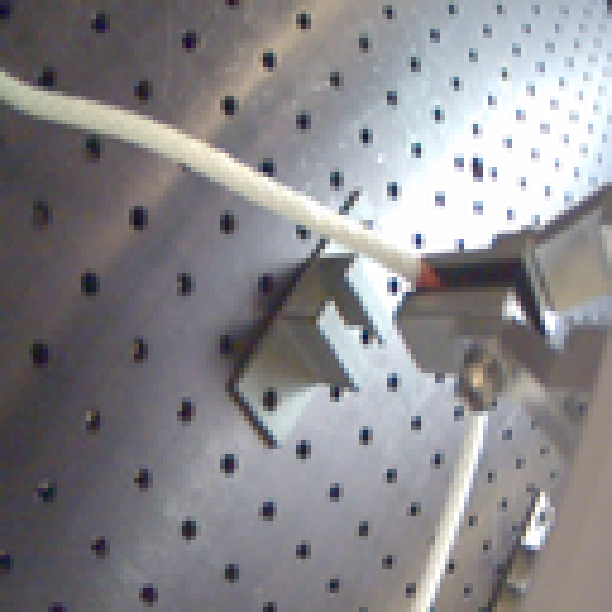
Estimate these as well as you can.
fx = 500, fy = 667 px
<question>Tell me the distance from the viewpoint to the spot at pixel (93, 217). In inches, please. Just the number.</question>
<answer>6</answer>
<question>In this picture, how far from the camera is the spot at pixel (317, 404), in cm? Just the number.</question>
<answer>22</answer>
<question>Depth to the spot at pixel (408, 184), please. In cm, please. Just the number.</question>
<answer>25</answer>
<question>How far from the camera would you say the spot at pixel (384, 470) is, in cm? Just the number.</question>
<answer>24</answer>
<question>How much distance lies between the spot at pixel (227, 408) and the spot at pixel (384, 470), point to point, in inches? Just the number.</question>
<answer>4</answer>
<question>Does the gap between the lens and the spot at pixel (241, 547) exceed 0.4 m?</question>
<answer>No.</answer>
